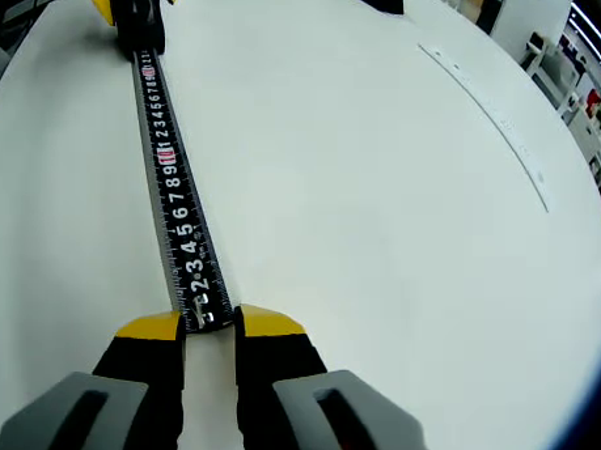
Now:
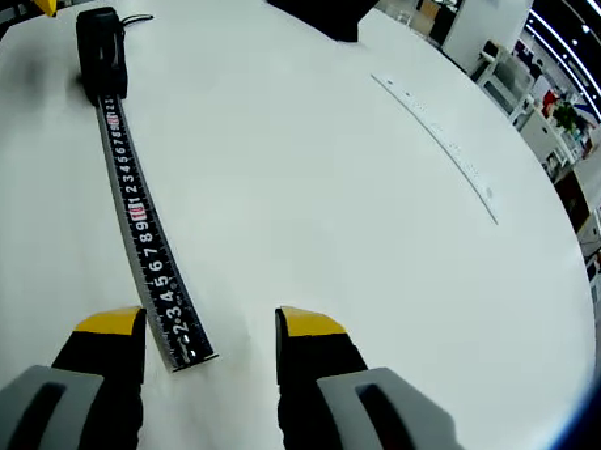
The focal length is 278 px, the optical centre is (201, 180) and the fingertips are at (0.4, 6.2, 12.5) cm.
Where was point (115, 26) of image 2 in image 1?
out of view
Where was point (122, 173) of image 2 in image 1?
[155, 129]
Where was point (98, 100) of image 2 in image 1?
[134, 55]
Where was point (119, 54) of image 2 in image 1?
[155, 9]
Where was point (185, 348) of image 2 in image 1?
[201, 307]
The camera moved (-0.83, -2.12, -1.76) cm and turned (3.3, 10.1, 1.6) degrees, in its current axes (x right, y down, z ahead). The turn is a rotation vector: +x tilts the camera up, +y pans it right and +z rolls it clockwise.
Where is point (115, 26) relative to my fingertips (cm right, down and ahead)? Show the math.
Same point in image 1: out of view, so can't triangulate
Depth by eye ≈ 22.5 cm
Right of the camera ≈ -8.1 cm
Down from the camera ≈ -14.5 cm
From the fingertips = (right, down, depth) − fingertips = (-8.1, -14.5, 22.5) − (0.4, 6.2, 12.5) = (-8.5, -20.7, 10.0) cm
Would closing now pinch that exact spot? no
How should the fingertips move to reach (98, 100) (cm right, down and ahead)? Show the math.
Same point in image 1: (134, 55)
Lens distortion: too large to triangulate
Depth by eye ≈ 24.9 cm
Right of the camera ≈ -10.0 cm
Down from the camera ≈ -7.8 cm
From the fingertips = (right, down, depth) − fingertips = (-10.0, -7.8, 24.9) − (0.4, 6.2, 12.5) = (-10.4, -14.0, 12.4) cm
Would closing now pinch that exact spot? no
